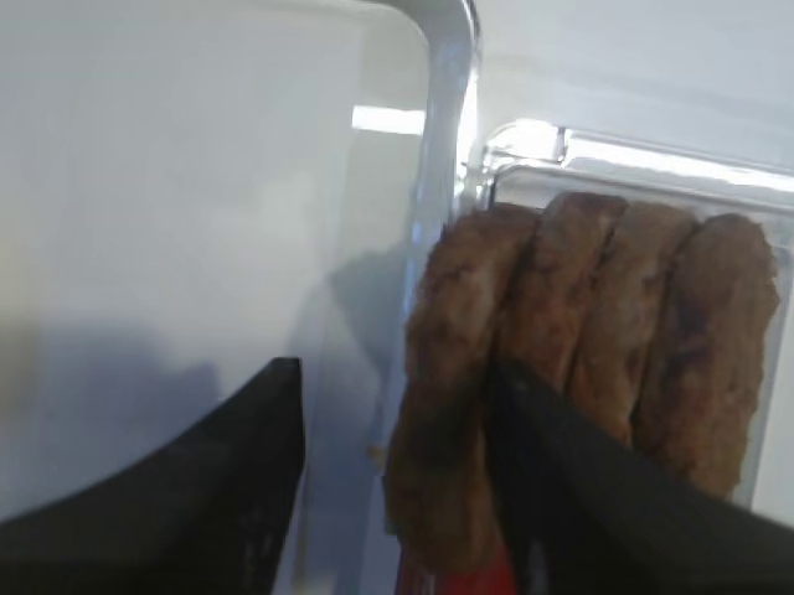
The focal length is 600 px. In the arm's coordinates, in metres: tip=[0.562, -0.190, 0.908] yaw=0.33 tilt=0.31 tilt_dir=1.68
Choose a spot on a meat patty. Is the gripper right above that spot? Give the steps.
Meat patty: pixel (699, 399)
Going straight down, the gripper lands at: (398, 402)
Error right in the image: about 0.069 m
Error up in the image: about -0.002 m
Image right, in the arm's axes = (cos(yaw), sin(yaw)) = (cos(0.33), sin(0.33)) = (0.946, 0.324)
Image up, in the arm's axes = (-sin(yaw), cos(yaw)) = (-0.324, 0.946)
Move = error right * image right + error up * image up = 0.069 * (0.946, 0.324) + (-0.002) * (-0.324, 0.946) = (0.066, 0.020) m
Target = tip + move = (0.562, -0.190) + (0.066, 0.020) = (0.628, -0.170) m
Distance to move = sqrt(0.066^2 + 0.020^2) = 0.069 m
Lined up (within 0.02 m)? 0.069 >= 0.02, so no
